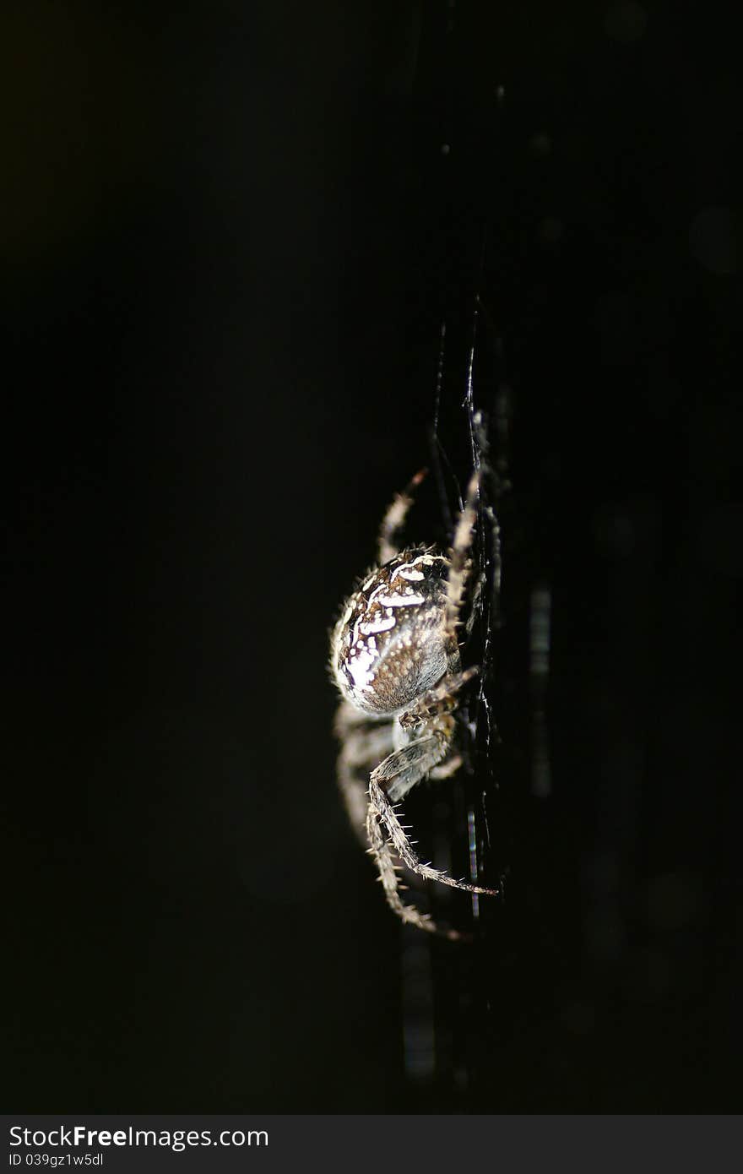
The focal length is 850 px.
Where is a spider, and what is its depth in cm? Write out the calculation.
Pixel: (400, 692)
Edge pixels: (390, 906), (418, 473)
Span in the image = √((418 − 390)² + (906 − 473)²) = 434 px
Physical span ≈ 2.2 cm
Depth = focal length × physical span ÷ span in the image = 850 × 2.2 ÷ 434 = 4.3 cm
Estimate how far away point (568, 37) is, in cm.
5.5
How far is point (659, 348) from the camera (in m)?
0.060
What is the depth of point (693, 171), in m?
0.055
